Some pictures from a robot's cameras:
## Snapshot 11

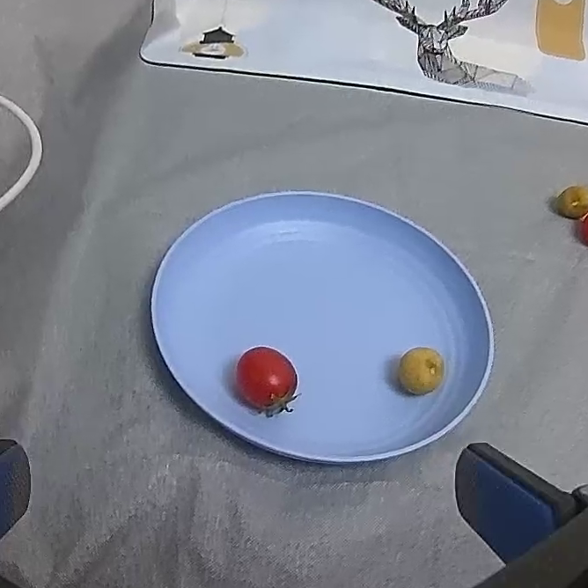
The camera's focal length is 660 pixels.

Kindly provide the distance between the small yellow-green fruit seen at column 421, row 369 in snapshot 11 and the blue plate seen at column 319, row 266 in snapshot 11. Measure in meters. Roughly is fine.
approximately 0.10 meters
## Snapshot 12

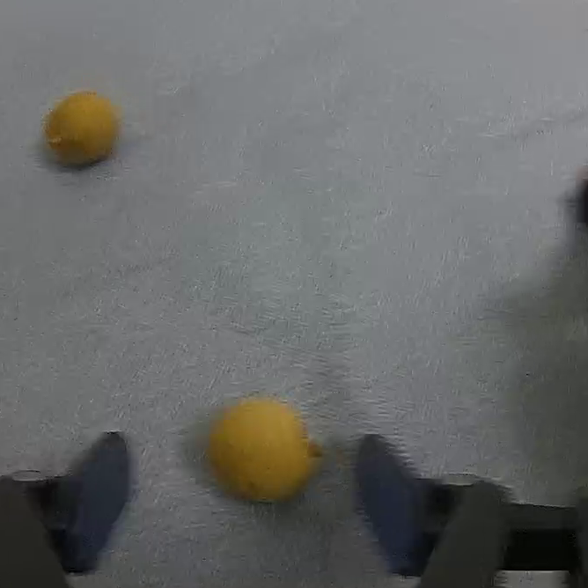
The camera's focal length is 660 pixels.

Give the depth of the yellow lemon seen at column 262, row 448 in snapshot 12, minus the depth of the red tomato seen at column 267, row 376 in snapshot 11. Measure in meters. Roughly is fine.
-0.18 meters
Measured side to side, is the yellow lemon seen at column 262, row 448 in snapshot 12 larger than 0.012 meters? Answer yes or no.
yes
